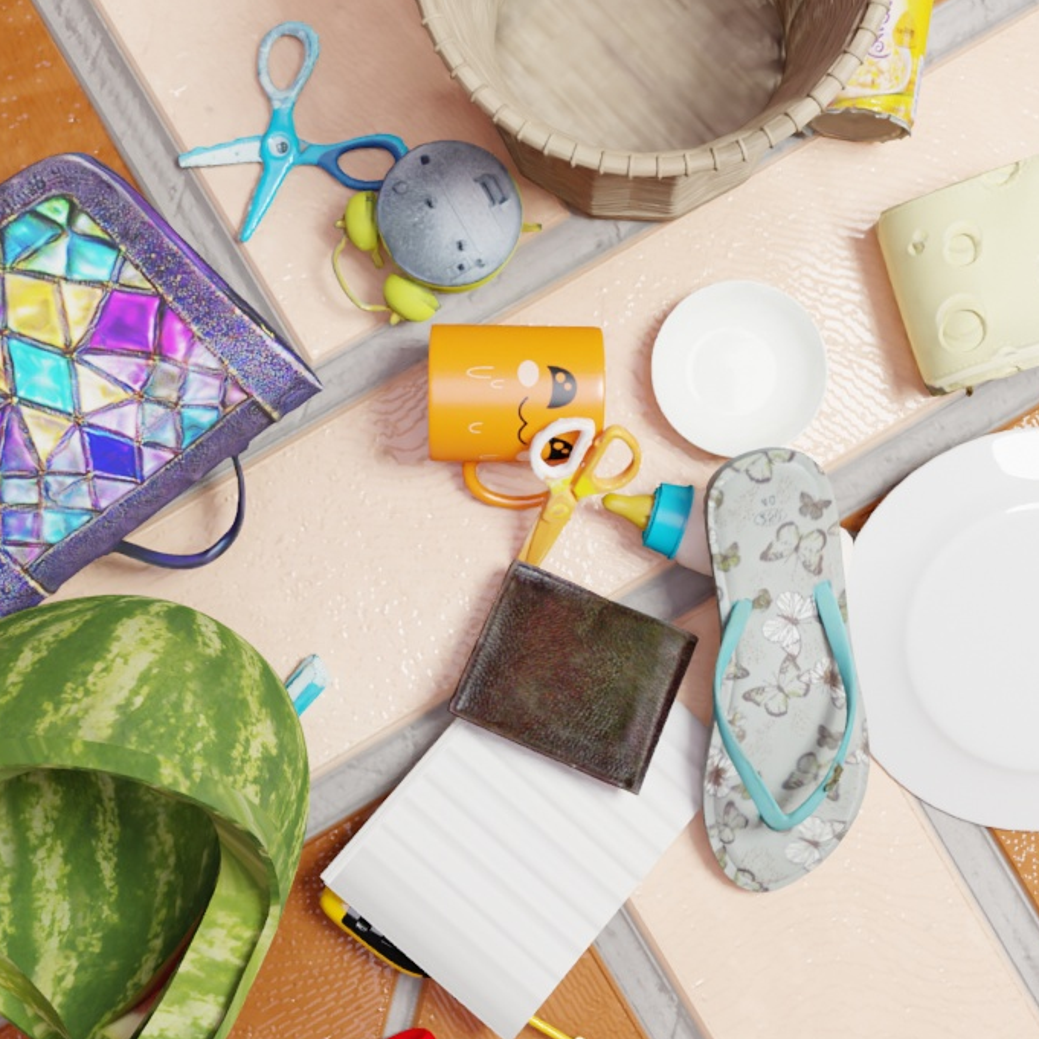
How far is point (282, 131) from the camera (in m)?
0.817
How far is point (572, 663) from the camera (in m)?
0.788
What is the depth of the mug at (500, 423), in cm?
80.1
